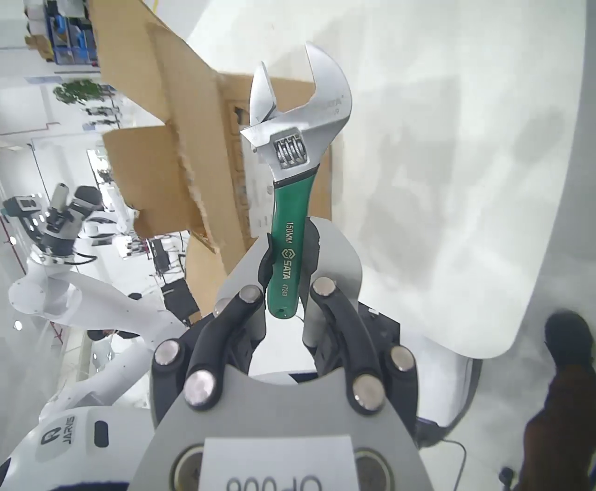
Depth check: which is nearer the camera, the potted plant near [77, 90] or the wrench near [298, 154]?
The wrench is closer to the camera.
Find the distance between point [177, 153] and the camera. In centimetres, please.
Point [177, 153] sits about 46.5 cm away.
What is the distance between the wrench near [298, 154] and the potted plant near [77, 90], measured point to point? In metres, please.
~6.797 m
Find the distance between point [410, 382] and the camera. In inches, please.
It's 2.4 in away.
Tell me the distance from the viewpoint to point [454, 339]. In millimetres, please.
Roughly 249 mm.
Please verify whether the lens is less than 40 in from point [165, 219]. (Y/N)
Y
